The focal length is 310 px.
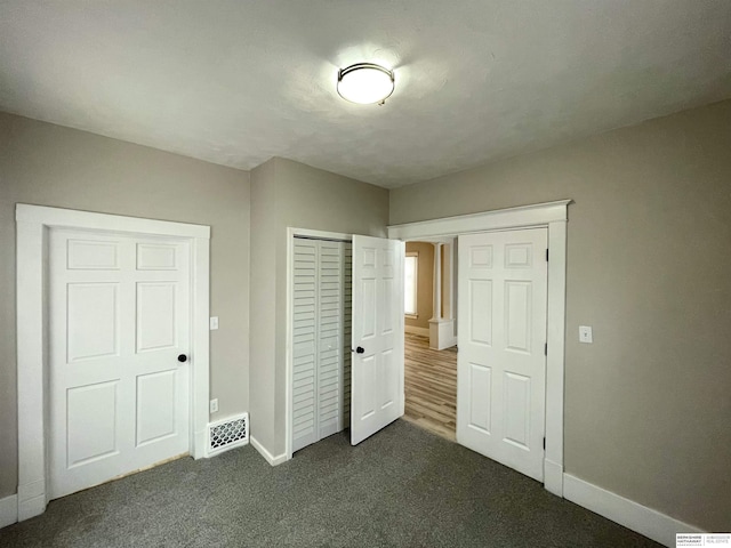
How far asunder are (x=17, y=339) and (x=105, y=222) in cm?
87

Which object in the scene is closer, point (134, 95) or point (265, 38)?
point (265, 38)

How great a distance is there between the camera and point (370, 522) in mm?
1931

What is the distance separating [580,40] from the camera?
1232 mm

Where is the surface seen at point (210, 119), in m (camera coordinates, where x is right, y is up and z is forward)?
(-0.96, 0.96, 1.91)

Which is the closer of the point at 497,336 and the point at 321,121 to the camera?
the point at 321,121

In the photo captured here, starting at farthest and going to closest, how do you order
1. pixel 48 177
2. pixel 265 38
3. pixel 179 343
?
pixel 179 343 > pixel 48 177 > pixel 265 38

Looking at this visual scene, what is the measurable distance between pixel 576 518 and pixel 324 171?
3160 millimetres

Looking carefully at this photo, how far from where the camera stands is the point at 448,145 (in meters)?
2.25

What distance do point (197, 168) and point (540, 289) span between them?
2918 mm

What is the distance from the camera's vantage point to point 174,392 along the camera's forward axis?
2.58 m

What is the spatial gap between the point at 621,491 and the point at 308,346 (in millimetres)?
2396

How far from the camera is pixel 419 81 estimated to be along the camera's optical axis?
1.50 meters

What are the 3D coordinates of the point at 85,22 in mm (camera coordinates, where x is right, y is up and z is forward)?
(-1057, 950, 1164)

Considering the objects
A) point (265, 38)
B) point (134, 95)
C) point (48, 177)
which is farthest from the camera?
point (48, 177)

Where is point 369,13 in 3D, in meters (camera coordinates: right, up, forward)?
(0.01, 0.94, 1.11)

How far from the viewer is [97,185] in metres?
2.14

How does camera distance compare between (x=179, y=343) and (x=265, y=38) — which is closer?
(x=265, y=38)

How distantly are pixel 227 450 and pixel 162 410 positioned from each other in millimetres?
646

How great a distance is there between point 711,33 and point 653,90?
1.34 feet

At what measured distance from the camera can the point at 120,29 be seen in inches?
47.2

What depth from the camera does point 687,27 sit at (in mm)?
1166

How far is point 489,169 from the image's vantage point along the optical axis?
2605mm
